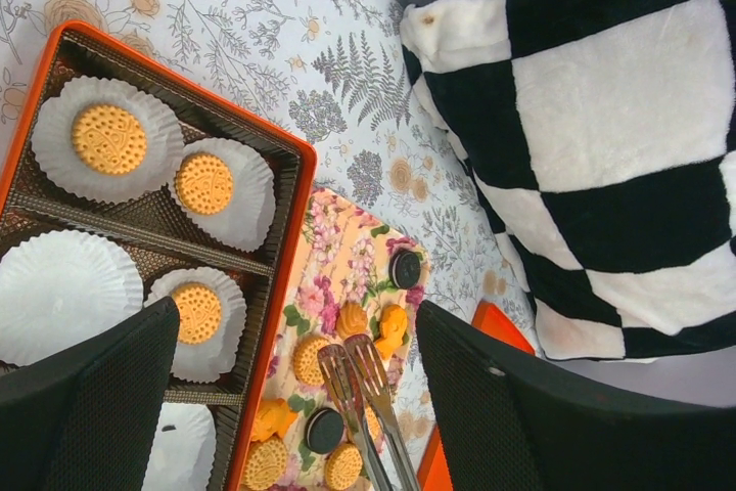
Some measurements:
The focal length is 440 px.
Is a left pan the correct fix for the round tan cookie located at (108, 135) being off-centre?
Yes.
Two claims: the round tan cookie located at (108, 135) is to the left of the black cookie located at (325, 427), or the round tan cookie located at (108, 135) is to the right of the black cookie located at (325, 427), from the camera's view. Which direction appears in the false claim: right or left?
Right.
At a constant speed, which of the black cookie located at (325, 427) or the round tan cookie located at (108, 135) would the camera reach sooner if heading straight for it?
The round tan cookie.
Moving the tray located at (144, 224) away from the photo's centre by pushing: which side is the pusher on, right or left?
Right.
